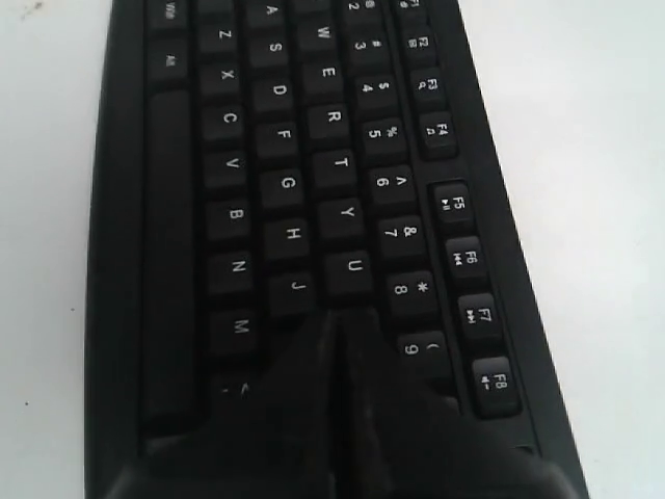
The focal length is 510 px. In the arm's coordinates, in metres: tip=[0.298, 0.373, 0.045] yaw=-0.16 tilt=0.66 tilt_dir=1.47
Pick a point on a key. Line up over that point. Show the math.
Key: pixel (497, 397)
Going straight down, the gripper lands at: (339, 376)
Gap right in the picture ≈ 0.046 m
Gap up in the picture ≈ -0.006 m
Picture right, in the arm's axes = (cos(yaw), sin(yaw)) = (cos(-0.16), sin(-0.16)) = (0.987, -0.159)
Picture up, in the arm's axes = (-sin(yaw), cos(yaw)) = (0.159, 0.987)
Move = gap right × picture right + gap up × picture up = 0.046 × (0.987, -0.159) + (-0.006) × (0.159, 0.987) = (0.044, -0.013) m
Target = tip + move = (0.298, 0.373) + (0.044, -0.013) = (0.342, 0.360) m
Length of the move = √(0.044² + (-0.013)²) = 0.046 m
Lined up already (within 0.02 m)? 0.046 ≥ 0.02, so no
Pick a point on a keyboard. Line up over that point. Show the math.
Keyboard: pixel (296, 163)
Going straight down, the gripper lands at: (339, 376)
Gap right in the picture ≈ -0.016 m
Gap up in the picture ≈ 0.072 m
Picture right, in the arm's axes = (cos(yaw), sin(yaw)) = (cos(-0.16), sin(-0.16)) = (0.987, -0.159)
Picture up, in the arm's axes = (-sin(yaw), cos(yaw)) = (0.159, 0.987)
Move = gap right × picture right + gap up × picture up = -0.016 × (0.987, -0.159) + 0.072 × (0.159, 0.987) = (-0.004, 0.074) m
Target = tip + move = (0.298, 0.373) + (-0.004, 0.074) = (0.294, 0.447) m
Length of the move = √((-0.004)² + 0.074²) = 0.074 m
Lined up already (within 0.02 m)? 0.074 ≥ 0.02, so no
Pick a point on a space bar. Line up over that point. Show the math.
Space bar: pixel (169, 384)
Going straight down, the gripper lands at: (339, 376)
Gap right in the picture ≈ -0.051 m
Gap up in the picture ≈ -0.003 m
Picture right, in the arm's axes = (cos(yaw), sin(yaw)) = (cos(-0.16), sin(-0.16)) = (0.987, -0.159)
Picture up, in the arm's axes = (-sin(yaw), cos(yaw)) = (0.159, 0.987)
Move = gap right × picture right + gap up × picture up = -0.051 × (0.987, -0.159) + (-0.003) × (0.159, 0.987) = (-0.051, 0.005) m
Target = tip + move = (0.298, 0.373) + (-0.051, 0.005) = (0.247, 0.378) m
Length of the move = √((-0.051)² + 0.005²) = 0.051 m
Lined up already (within 0.02 m)? 0.051 ≥ 0.02, so no
